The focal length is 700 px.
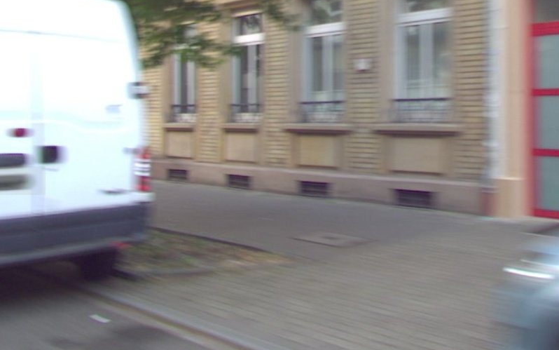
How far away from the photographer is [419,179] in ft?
32.3

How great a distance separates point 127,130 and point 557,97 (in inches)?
204

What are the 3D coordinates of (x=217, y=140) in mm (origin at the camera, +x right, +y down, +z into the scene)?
(-1141, -643, 13533)

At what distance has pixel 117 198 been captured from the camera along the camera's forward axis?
20.0 feet

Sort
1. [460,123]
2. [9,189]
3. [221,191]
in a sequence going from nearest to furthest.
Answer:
[9,189], [460,123], [221,191]

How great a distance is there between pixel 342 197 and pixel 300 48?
2655mm

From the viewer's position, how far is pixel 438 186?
949 cm

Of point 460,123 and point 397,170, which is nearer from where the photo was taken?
point 460,123

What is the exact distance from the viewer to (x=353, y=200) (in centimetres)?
1078

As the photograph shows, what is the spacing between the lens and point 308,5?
38.8ft

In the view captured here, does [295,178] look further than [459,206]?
Yes

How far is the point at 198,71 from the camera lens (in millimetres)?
10775

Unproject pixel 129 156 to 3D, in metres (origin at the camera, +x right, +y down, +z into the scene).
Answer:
(-1.22, -0.16, 6.07)

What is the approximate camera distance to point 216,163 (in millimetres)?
13496

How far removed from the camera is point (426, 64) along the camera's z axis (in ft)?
33.9

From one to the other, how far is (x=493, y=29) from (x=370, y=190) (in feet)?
10.1

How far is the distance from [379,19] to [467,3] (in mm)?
1659

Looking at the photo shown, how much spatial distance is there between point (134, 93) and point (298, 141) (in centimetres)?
592

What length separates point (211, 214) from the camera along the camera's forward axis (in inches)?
436

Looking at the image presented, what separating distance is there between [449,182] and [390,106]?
1543 mm

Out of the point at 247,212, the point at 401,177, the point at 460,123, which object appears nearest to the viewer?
the point at 460,123

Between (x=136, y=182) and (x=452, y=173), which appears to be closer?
(x=136, y=182)

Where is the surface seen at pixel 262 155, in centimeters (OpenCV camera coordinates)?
(-28, -34, 1255)
